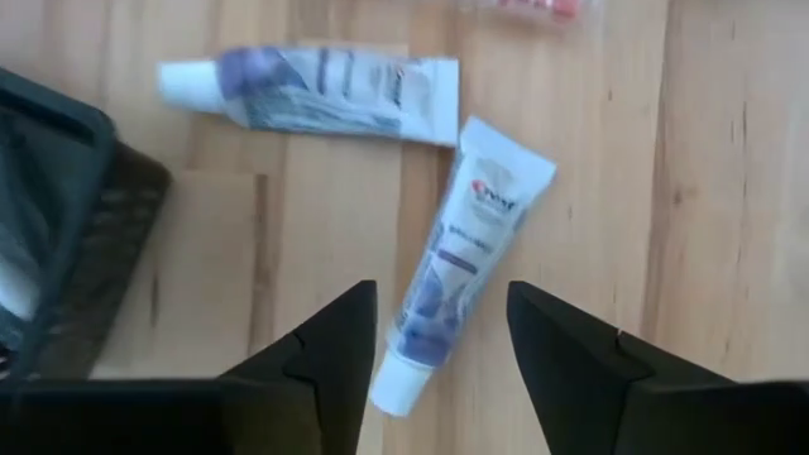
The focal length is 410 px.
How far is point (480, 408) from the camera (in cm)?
15.1
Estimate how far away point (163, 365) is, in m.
0.153
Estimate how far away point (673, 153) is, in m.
0.148
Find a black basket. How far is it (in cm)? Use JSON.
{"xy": [99, 188], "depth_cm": 9.9}
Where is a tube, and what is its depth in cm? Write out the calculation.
Position in the image: (324, 90)
Endpoints: (159, 76), (457, 103)
Size in the image = sqrt((457 - 159)^2 + (103 - 76)^2) = 299 px
Actual size ≈ 10.0 cm
Depth = focal length * actual size / size in the image = 410 * 10.0 / 299 = 13.7 cm
